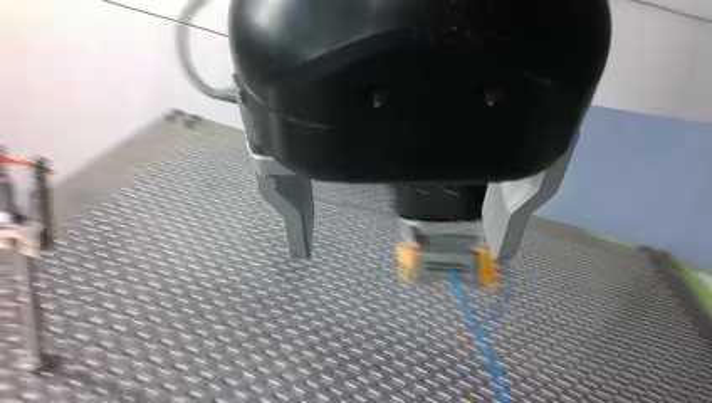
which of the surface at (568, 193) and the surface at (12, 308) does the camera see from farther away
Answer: the surface at (568, 193)
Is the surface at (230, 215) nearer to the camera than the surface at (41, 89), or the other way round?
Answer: the surface at (230, 215)
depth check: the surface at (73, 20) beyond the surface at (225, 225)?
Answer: yes
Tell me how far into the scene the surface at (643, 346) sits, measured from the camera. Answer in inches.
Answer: 22.8 inches
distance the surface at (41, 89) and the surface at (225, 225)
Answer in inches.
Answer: 41.6 inches
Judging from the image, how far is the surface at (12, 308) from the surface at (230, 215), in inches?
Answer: 9.5 inches
